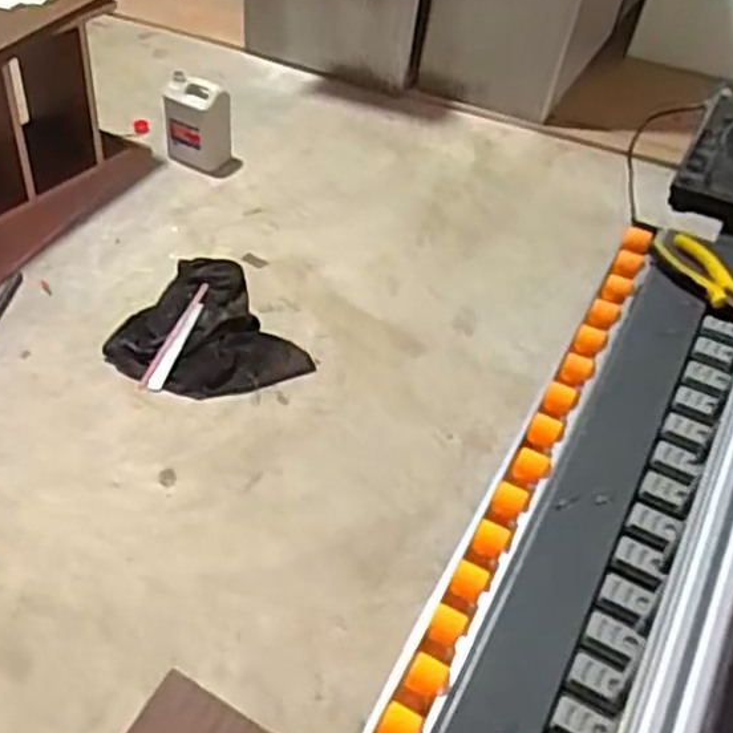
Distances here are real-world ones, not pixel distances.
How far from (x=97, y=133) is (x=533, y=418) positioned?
5.956ft

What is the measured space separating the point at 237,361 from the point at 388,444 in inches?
13.82

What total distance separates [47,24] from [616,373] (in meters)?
1.586

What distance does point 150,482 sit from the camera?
161.6 cm

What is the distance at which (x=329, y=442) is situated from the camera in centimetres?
174.7

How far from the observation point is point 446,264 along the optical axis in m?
2.135

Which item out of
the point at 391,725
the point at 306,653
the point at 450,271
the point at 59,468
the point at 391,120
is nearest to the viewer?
the point at 391,725

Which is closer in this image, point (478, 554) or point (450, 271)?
point (478, 554)

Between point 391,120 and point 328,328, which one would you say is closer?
point 328,328

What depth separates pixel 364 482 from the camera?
172.6cm

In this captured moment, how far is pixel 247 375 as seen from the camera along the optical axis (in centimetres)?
178.1

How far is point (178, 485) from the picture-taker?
5.302 ft

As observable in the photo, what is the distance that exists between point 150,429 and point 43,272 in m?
0.551

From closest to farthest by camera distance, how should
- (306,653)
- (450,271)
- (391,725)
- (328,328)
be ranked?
1. (391,725)
2. (306,653)
3. (328,328)
4. (450,271)

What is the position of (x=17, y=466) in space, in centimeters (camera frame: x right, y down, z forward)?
(-68.8, 20.0, 160.3)

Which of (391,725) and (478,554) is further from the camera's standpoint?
(478,554)

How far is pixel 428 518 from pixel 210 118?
1.140m

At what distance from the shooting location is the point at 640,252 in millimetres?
998

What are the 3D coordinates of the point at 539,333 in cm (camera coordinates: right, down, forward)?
(35.7, -7.3, 197.0)

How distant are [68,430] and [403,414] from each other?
2.246 ft

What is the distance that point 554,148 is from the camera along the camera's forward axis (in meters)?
2.435

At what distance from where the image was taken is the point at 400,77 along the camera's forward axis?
8.390ft

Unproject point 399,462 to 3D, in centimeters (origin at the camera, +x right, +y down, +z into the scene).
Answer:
(5.2, 18.9, 174.5)
